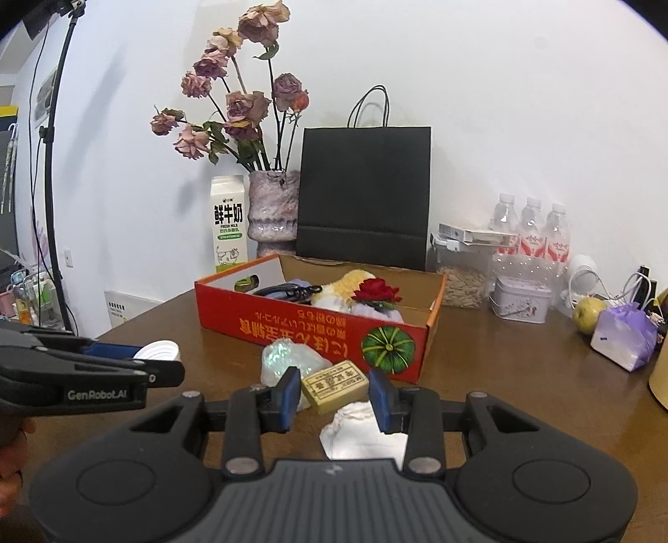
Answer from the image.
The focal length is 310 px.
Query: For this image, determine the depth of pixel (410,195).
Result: It's roughly 50.3 centimeters from the lens.
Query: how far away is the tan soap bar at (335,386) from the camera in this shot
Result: Maybe 14.2 centimeters.
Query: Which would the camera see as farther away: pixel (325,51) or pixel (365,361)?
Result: Pixel (325,51) sits farther back.
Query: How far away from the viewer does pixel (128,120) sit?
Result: It's roughly 76.2 centimeters from the lens.
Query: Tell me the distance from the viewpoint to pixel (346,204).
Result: Its depth is about 55.3 centimeters.
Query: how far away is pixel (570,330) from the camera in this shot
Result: It's roughly 44.5 centimeters from the lens.
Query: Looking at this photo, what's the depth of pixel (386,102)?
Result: Estimated at 54.2 centimeters.
